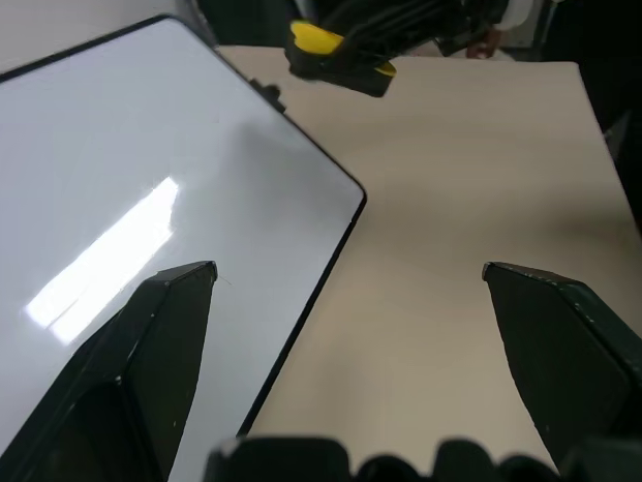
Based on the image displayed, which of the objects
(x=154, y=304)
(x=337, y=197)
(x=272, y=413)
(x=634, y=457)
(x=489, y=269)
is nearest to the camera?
(x=634, y=457)

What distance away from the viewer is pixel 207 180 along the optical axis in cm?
26.9

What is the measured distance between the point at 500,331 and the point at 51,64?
0.926 feet

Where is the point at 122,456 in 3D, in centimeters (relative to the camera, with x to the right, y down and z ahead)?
(-3.1, 3.4, 6.3)

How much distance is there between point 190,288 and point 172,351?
0.016 m

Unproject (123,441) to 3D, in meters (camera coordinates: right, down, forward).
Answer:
(-0.031, 0.031, 0.063)

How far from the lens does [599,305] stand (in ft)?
0.236

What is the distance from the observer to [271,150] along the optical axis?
12.15 inches

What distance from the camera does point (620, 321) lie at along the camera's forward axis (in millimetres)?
69

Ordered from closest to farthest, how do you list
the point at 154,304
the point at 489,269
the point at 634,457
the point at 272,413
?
1. the point at 634,457
2. the point at 154,304
3. the point at 489,269
4. the point at 272,413

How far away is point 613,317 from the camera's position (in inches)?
2.74

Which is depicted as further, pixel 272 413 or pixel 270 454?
pixel 272 413

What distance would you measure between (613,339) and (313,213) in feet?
0.828

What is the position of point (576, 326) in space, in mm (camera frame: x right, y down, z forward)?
(44, 15, 69)

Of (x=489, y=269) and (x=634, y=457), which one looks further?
(x=489, y=269)

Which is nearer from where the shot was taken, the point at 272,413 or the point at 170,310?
the point at 170,310

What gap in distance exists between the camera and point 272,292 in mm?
262

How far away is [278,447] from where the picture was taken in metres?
0.053

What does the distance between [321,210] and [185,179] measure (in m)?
0.103

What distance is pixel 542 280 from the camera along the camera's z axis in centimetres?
8.0

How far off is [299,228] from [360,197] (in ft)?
0.247

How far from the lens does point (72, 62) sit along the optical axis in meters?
0.249

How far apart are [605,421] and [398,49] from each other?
0.710ft
